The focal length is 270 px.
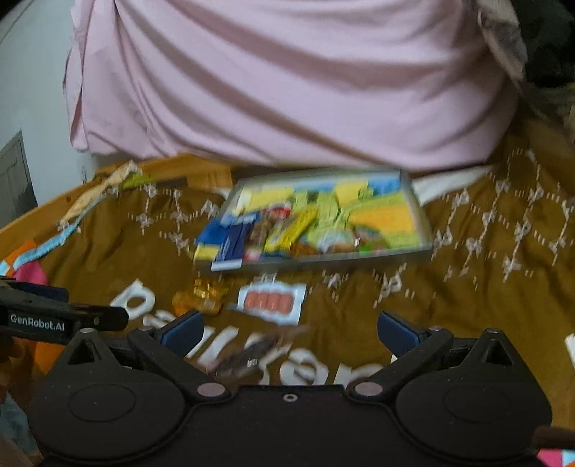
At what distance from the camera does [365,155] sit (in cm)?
49.0

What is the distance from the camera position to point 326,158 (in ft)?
1.694

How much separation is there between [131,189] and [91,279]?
22.1 cm

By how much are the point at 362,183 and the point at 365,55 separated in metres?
0.276

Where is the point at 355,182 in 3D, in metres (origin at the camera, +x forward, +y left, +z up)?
(0.525, -0.131, 0.134)

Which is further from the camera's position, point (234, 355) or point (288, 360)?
point (234, 355)

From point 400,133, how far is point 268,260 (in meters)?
0.372

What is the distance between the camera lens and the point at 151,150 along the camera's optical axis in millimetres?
615

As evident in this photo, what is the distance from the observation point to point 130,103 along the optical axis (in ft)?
1.752

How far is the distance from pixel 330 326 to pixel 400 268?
0.398 feet

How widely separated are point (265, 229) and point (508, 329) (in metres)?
0.380

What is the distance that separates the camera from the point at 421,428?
40mm

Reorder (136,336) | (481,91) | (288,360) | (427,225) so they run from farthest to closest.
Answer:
1. (481,91)
2. (427,225)
3. (288,360)
4. (136,336)

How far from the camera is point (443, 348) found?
0.074 meters

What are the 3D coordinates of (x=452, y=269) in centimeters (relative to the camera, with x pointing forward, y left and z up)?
(28.6, -19.7, -2.6)

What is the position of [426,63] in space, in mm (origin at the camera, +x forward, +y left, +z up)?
(406, -281, 385)

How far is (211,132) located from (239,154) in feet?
0.284

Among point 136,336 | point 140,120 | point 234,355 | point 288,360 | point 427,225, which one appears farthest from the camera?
point 140,120

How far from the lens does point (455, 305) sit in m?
0.231

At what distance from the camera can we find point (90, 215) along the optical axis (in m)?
0.374

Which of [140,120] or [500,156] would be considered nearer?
[500,156]

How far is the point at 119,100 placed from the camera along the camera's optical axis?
0.522 metres
